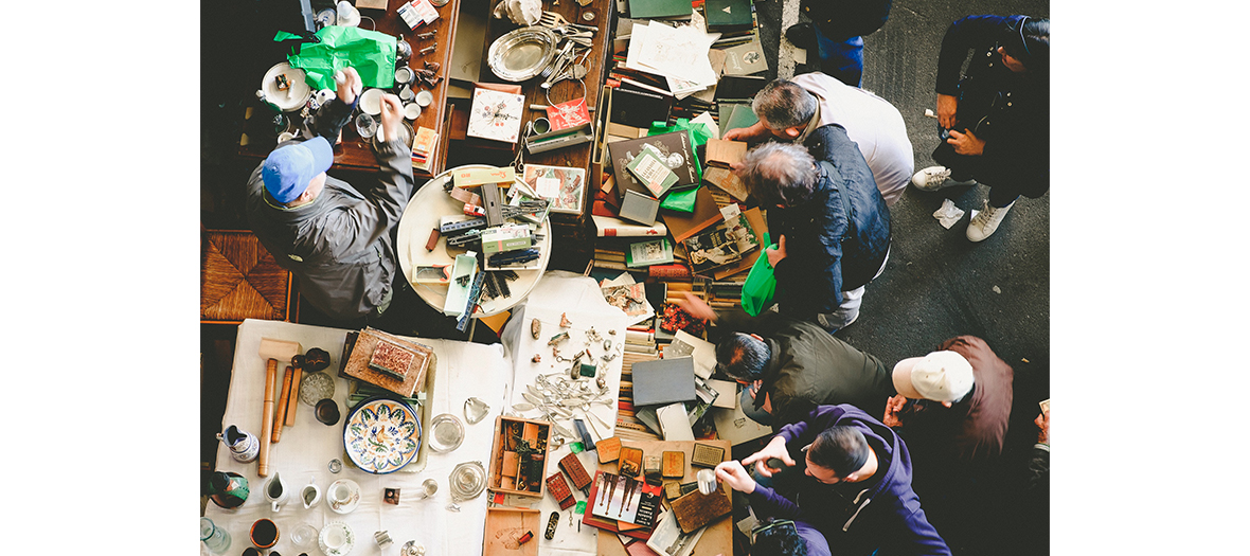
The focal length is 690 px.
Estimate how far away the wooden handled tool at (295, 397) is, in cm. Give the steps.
Edges: (299, 368), (288, 427)
Physical size parallel to the image plane ≈ 33.6 cm
Apparent size = sqrt((299 - 288)^2 + (427 - 368)^2) = 60 px
Depth = focal length * physical size / apparent size = 690 * 33.6 / 60 = 386.4 cm
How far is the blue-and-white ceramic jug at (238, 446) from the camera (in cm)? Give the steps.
Edges: (228, 426), (254, 460)
Physical size parallel to the image plane ≈ 23.0 cm
Apparent size = sqrt((254 - 228)^2 + (460 - 426)^2) = 43 px
Depth = focal length * physical size / apparent size = 690 * 23.0 / 43 = 369.1 cm
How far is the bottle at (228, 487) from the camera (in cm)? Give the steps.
Edges: (208, 489), (249, 489)
Physical size parallel to the image plane ≈ 21.7 cm
Apparent size = 249 - 208 = 41 px
Depth = focal length * physical size / apparent size = 690 * 21.7 / 41 = 365.2 cm
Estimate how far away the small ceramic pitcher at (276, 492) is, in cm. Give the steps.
Edges: (276, 472), (276, 512)
Physical size parallel to the image plane ≈ 21.8 cm
Apparent size = 512 - 472 = 40 px
Depth = focal length * physical size / apparent size = 690 * 21.8 / 40 = 376.1 cm
